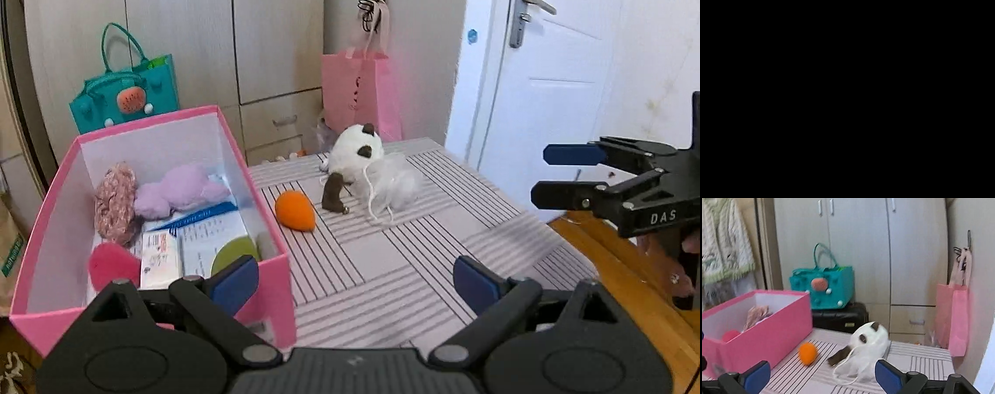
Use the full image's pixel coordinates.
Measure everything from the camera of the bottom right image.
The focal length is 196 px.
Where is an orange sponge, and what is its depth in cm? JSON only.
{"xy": [808, 353], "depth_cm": 39.3}
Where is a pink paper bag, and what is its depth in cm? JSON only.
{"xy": [953, 316], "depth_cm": 60.6}
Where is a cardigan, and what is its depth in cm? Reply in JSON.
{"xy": [715, 253], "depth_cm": 108.8}
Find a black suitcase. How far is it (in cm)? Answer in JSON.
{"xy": [841, 316], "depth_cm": 101.6}
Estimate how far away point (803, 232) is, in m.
1.122
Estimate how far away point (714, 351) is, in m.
0.296
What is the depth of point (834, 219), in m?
1.034
